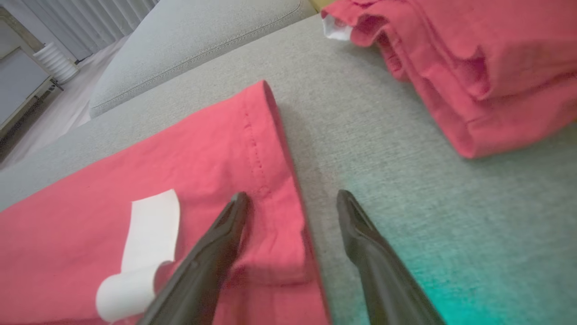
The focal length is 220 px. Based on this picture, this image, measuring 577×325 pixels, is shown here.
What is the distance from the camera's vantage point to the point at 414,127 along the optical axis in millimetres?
108

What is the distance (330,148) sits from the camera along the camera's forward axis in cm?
11.6

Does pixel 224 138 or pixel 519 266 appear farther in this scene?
pixel 224 138

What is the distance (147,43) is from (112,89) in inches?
5.24

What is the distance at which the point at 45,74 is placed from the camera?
6.877 feet

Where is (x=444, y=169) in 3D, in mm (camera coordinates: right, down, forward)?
(65, -4, 92)

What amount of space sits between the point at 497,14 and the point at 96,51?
4.31m

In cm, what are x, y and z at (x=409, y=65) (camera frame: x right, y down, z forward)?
(5.5, -5.2, 10.0)

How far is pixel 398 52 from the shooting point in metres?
0.10

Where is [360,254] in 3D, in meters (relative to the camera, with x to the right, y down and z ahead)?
(0.025, 0.025, 0.076)

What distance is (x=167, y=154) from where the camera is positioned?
136mm

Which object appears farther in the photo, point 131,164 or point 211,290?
point 131,164

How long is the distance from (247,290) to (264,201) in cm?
3.7

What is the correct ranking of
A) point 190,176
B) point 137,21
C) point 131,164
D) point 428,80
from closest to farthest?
point 428,80 < point 190,176 < point 131,164 < point 137,21

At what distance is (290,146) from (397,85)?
0.07 m

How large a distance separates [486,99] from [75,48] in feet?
14.52

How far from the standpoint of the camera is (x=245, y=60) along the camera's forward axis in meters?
0.22

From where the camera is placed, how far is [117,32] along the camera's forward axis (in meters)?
2.83

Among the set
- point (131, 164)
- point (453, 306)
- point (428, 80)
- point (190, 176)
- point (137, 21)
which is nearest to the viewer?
point (453, 306)

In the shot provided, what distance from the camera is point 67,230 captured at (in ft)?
0.42

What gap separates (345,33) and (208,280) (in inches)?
6.47

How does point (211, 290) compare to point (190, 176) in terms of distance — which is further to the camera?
point (190, 176)

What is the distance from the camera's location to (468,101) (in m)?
0.08
